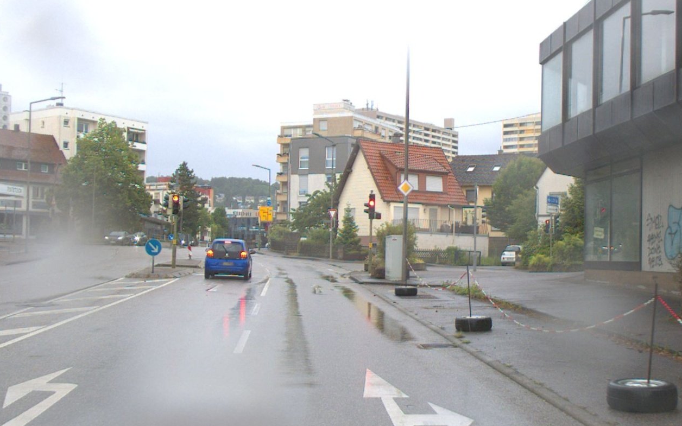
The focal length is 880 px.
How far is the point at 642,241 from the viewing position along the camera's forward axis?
73.4 ft

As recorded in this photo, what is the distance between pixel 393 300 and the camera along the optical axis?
71.2 feet

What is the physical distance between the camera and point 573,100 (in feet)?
82.5

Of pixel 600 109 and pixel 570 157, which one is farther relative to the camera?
pixel 570 157

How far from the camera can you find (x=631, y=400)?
7.46 m

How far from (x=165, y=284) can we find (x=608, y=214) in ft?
43.7

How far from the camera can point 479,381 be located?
30.7 feet

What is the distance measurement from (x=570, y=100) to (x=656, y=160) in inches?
156

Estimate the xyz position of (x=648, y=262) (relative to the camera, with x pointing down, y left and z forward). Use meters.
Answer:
(1.23, -7.96, 22.15)

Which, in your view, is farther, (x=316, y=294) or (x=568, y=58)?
(x=568, y=58)

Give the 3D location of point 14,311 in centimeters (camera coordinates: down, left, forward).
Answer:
(174, 601, 1666)

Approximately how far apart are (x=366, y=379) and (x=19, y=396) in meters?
3.38

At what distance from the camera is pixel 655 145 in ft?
71.0

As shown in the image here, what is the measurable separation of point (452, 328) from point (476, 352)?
2997 millimetres

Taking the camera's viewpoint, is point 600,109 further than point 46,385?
Yes

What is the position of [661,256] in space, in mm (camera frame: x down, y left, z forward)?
(1042, -8009, 21364)

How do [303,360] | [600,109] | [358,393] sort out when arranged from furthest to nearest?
[600,109]
[303,360]
[358,393]

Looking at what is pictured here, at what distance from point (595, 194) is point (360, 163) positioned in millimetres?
44232

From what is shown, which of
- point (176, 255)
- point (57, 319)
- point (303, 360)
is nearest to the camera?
point (303, 360)

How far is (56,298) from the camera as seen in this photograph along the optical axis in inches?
803

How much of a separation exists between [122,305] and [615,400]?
1291 cm

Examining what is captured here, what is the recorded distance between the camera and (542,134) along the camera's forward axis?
27.2 meters

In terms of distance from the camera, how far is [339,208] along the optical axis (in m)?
65.7
